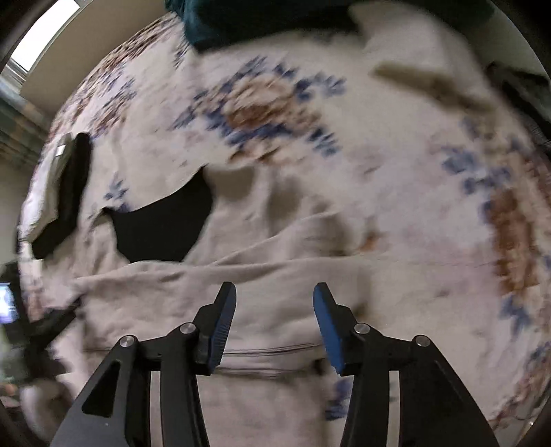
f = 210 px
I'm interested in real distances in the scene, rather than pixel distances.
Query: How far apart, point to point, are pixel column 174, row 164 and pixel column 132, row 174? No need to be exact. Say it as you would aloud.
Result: eight centimetres
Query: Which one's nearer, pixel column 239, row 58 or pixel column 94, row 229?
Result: pixel column 94, row 229
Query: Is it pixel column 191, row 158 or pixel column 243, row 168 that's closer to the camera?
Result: pixel column 243, row 168
